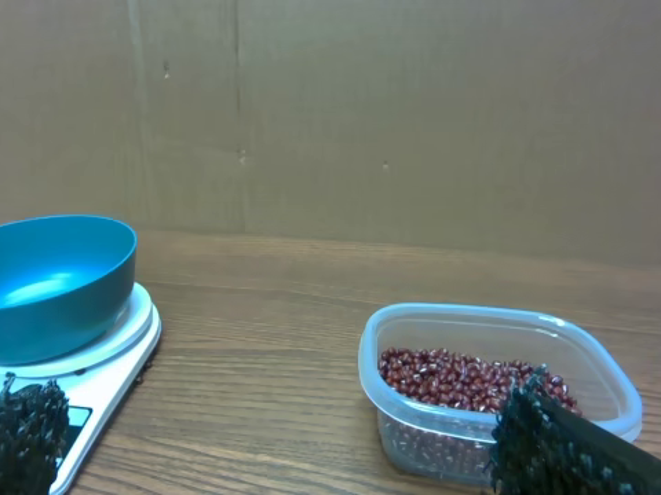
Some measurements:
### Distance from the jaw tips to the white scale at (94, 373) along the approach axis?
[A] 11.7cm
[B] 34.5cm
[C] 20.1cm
[C] 20.1cm

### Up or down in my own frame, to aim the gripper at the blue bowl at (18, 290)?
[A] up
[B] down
[B] down

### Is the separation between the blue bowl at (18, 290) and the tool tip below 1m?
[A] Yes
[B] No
[A] Yes

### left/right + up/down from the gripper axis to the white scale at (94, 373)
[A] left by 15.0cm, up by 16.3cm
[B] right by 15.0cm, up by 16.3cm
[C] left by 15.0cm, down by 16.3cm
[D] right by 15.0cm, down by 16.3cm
[C] left by 15.0cm, down by 16.3cm

